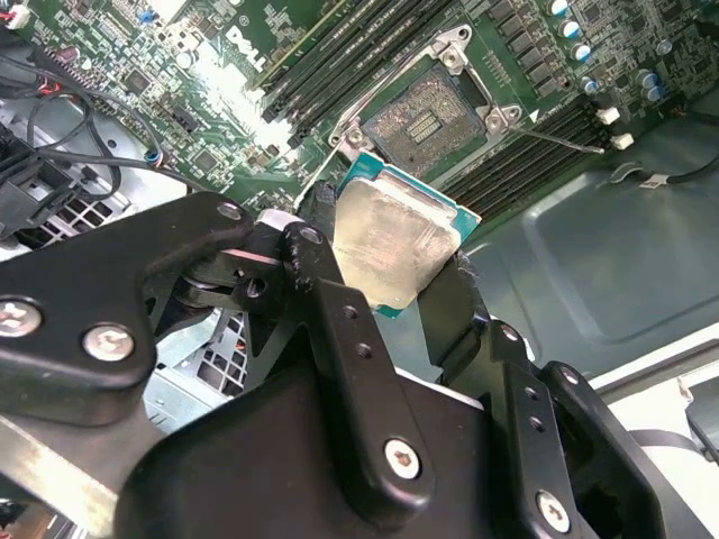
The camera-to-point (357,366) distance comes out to 74 mm.
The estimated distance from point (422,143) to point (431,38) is 59 mm.
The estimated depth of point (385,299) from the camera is 159 mm.
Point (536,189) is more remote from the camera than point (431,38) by 50 mm.
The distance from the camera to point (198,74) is 258 mm.
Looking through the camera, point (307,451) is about 64 mm away.
